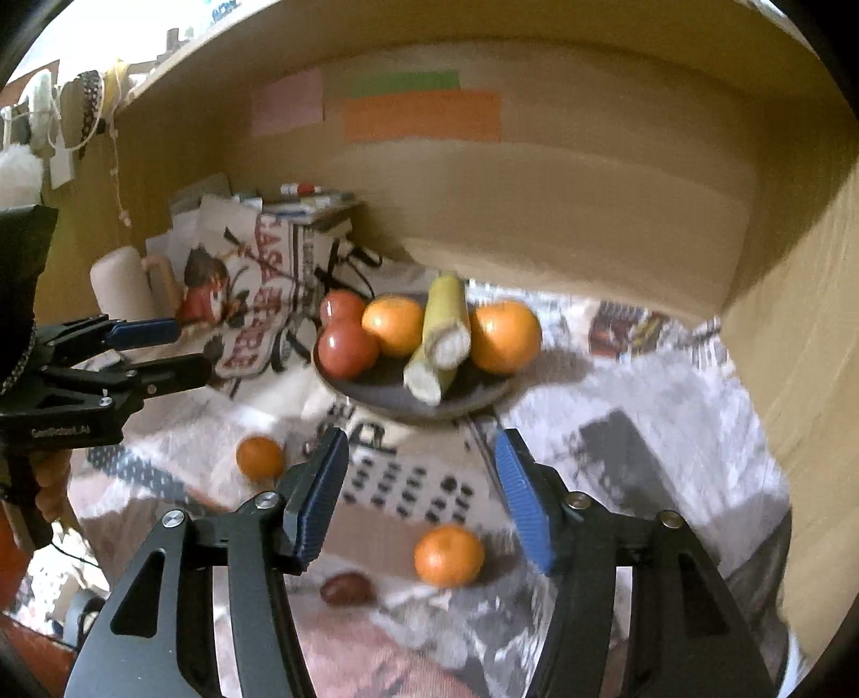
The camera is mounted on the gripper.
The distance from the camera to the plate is 275 millimetres.
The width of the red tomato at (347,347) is 47 millimetres.
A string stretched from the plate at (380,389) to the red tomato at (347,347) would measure 45 millimetres.
